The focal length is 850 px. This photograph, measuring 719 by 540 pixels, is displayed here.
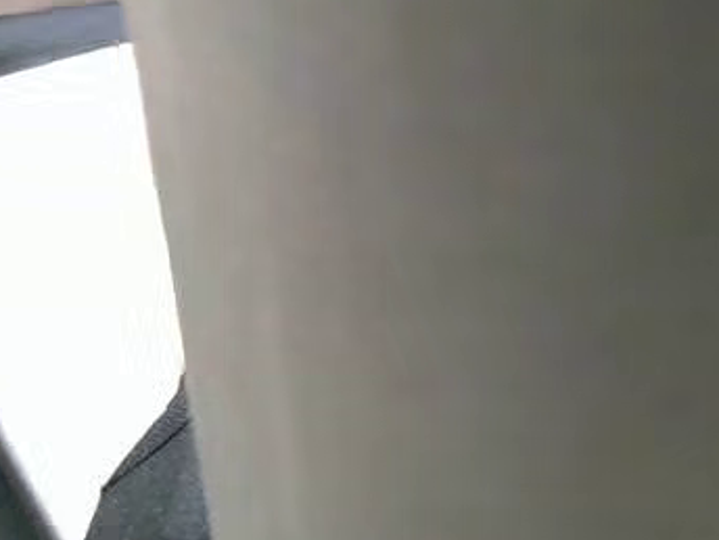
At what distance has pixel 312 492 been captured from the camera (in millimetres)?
56

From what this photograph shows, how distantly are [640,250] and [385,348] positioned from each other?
1.5cm

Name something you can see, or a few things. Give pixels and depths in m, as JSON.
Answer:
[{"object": "leg", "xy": [554, 210], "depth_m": 0.041}]

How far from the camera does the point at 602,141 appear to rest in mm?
39

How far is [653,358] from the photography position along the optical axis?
0.04 m

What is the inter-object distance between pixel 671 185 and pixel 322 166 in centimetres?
1.7

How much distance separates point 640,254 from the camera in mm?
42

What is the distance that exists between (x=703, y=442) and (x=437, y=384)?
0.61 inches

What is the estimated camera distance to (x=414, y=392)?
49 millimetres

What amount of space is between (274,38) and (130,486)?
45 mm

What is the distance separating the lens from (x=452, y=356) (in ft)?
0.15

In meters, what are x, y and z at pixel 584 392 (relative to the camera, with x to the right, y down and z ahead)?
(0.012, 0.007, 0.047)

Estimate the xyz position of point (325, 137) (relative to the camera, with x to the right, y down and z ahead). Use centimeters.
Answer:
(-0.2, -0.7, 4.3)

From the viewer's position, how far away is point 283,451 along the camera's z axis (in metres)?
0.06

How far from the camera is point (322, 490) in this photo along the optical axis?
5.5 centimetres
